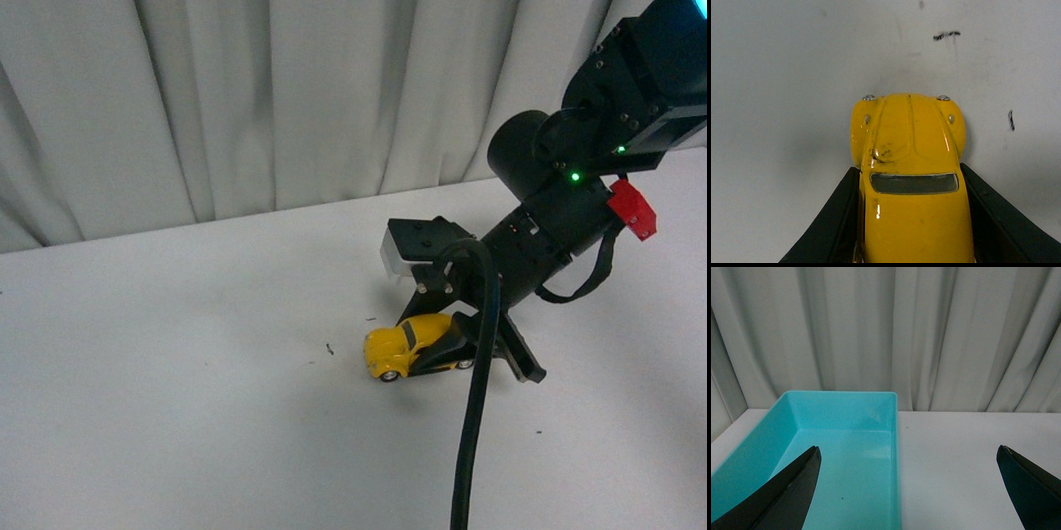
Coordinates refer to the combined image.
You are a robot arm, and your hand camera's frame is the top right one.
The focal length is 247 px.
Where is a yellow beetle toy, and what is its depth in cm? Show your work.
Position in the image: (911, 176)
Endpoints: (859, 181), (963, 177)
Apparent span = sqrt((963 - 859)^2 + (181 - 177)^2) = 104 px
Actual span: about 3.5 cm
Distance = focal length * actual span / apparent span = 247 * 3.5 / 104 = 8.3 cm
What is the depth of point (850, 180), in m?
0.09
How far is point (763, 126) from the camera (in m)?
0.12
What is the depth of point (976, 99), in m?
0.12
